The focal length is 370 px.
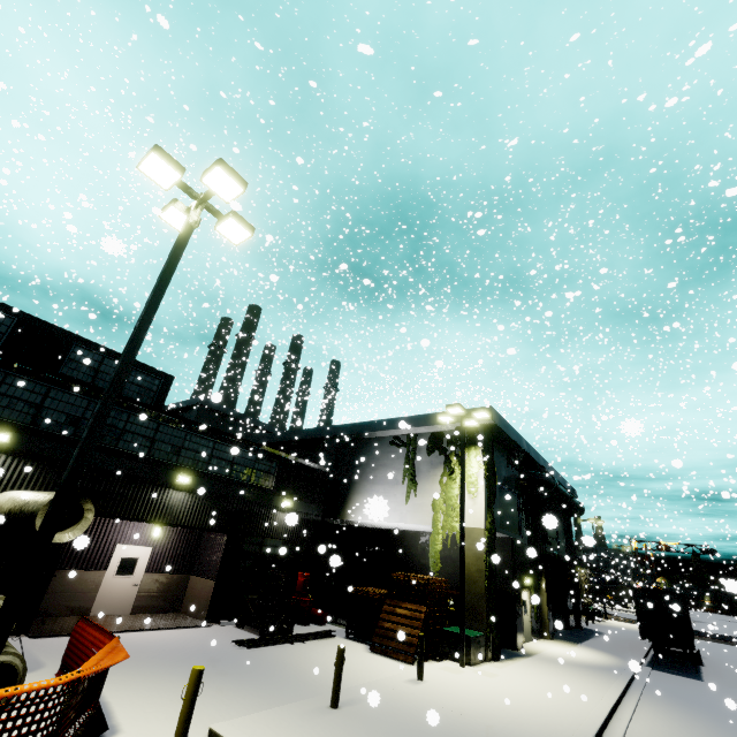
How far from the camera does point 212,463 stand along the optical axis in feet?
56.1

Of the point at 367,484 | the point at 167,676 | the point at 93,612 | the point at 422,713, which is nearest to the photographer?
the point at 422,713

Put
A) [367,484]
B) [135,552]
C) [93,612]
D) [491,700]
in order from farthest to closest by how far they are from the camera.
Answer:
[367,484] → [135,552] → [93,612] → [491,700]

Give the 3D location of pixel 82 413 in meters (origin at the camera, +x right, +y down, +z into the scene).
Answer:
(-10.47, 1.66, 13.48)

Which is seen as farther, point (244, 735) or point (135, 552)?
point (135, 552)

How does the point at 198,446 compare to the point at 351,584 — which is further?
the point at 351,584

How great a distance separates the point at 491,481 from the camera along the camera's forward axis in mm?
18172

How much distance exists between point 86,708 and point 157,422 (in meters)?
10.3

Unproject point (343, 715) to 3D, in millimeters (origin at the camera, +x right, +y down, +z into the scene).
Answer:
(-552, 7744, 8219)

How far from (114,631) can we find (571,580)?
104ft

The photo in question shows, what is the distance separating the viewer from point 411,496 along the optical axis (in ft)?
66.3

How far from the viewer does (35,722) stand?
203 inches

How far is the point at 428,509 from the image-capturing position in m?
19.3

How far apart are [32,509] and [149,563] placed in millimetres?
9384

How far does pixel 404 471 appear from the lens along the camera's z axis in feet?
69.2

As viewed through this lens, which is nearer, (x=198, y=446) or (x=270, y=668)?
(x=270, y=668)

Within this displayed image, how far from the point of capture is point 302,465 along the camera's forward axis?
21.3m

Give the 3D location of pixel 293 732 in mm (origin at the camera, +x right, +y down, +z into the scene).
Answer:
(-1468, 7093, 7172)

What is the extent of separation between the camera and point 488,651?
1488 centimetres

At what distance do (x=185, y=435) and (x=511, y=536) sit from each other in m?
17.1

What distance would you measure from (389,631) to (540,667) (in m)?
6.39

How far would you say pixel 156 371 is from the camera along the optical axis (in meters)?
18.6

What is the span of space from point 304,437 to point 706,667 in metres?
27.5
